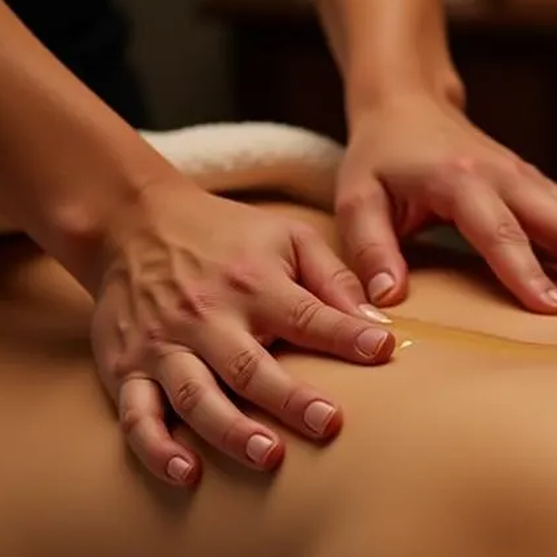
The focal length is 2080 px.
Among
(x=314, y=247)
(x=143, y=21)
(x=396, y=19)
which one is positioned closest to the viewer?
(x=314, y=247)

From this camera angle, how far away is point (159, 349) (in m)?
1.18

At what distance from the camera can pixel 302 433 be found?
111 centimetres

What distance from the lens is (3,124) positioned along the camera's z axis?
126 cm

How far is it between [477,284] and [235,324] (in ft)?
0.70

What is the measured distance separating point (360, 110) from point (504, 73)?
141cm

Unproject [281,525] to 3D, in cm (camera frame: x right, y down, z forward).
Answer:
(0, 13, 108)

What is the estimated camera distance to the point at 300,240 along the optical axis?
4.04 feet

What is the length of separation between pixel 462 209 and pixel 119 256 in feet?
0.75

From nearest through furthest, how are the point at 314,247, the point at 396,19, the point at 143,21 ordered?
the point at 314,247
the point at 396,19
the point at 143,21

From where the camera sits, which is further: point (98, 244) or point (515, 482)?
point (98, 244)

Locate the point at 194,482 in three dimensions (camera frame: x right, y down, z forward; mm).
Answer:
(-45, 110, 1130)

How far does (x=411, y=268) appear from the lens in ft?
4.43

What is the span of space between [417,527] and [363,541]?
30 millimetres

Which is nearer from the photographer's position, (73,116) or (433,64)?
(73,116)

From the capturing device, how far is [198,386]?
114 cm

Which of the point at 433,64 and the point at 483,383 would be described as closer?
the point at 483,383

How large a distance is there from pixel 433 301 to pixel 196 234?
6.3 inches

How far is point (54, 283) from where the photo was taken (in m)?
1.36

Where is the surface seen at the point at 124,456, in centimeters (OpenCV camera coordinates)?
(-9, 10, 117)

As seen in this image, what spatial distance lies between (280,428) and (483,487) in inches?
5.8

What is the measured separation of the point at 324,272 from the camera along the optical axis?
3.98ft

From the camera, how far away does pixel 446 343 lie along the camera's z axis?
1182 millimetres
